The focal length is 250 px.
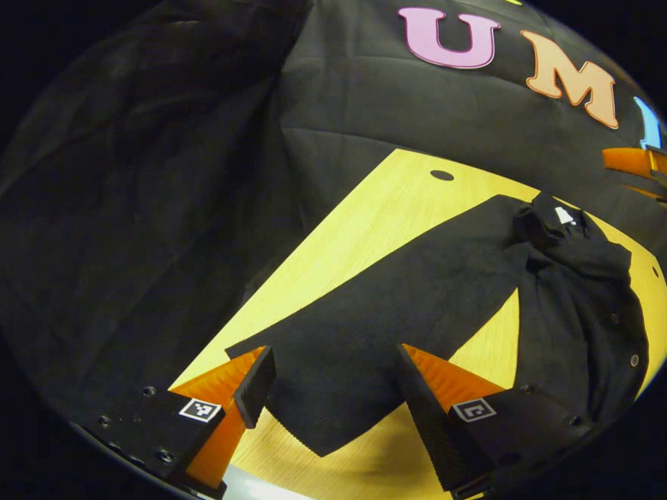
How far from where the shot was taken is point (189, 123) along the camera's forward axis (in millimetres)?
383

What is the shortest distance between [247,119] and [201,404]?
717 mm

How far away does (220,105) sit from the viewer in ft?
1.436

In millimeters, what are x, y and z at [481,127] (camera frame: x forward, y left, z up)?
(481, -404, 383)

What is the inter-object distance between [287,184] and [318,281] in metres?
0.727

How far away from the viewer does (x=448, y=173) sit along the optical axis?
0.436 m

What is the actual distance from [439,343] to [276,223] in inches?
30.10

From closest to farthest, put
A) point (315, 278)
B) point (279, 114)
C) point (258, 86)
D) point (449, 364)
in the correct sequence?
point (449, 364), point (315, 278), point (258, 86), point (279, 114)

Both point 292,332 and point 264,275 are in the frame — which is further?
point 264,275

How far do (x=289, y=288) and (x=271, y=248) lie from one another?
2.174 ft

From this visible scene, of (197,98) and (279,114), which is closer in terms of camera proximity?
(197,98)

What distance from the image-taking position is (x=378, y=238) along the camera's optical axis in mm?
267

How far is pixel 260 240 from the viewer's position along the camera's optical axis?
772 millimetres

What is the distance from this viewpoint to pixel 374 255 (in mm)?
243

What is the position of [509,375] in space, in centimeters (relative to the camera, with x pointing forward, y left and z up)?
(12.7, -14.2, -11.6)

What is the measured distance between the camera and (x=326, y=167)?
78.9 cm

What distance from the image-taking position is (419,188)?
14.63 inches

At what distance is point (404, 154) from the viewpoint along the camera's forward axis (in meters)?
0.510

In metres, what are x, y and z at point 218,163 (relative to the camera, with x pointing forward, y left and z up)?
(0.514, 0.291, 0.248)

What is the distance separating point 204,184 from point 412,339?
1.841 ft

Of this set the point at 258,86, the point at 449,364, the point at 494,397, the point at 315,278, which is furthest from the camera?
the point at 258,86

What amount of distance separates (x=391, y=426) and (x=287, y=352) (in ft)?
0.318

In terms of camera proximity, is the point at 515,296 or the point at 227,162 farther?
the point at 227,162
